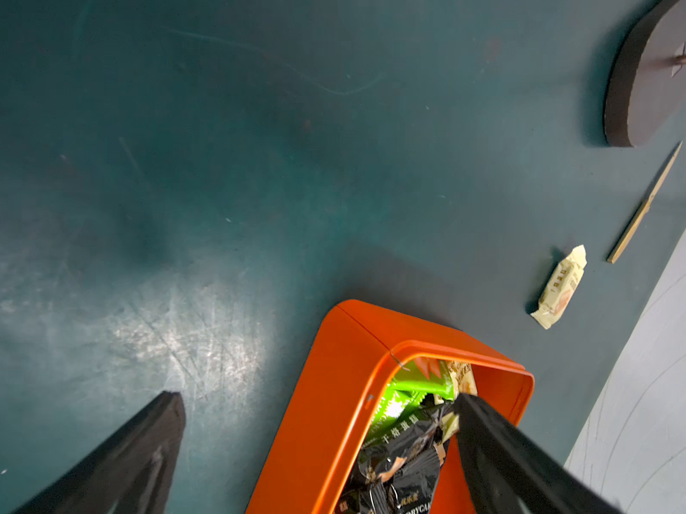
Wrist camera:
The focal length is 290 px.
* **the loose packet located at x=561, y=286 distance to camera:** 13.3 inches
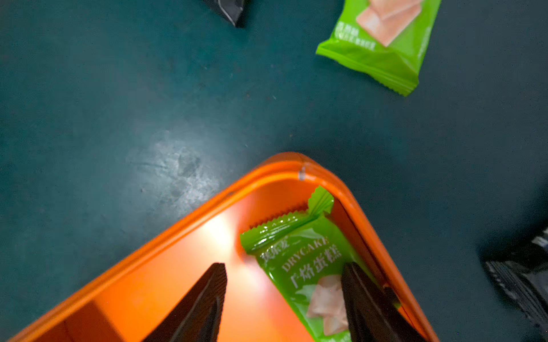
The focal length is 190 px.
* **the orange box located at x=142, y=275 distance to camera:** 4.6 inches
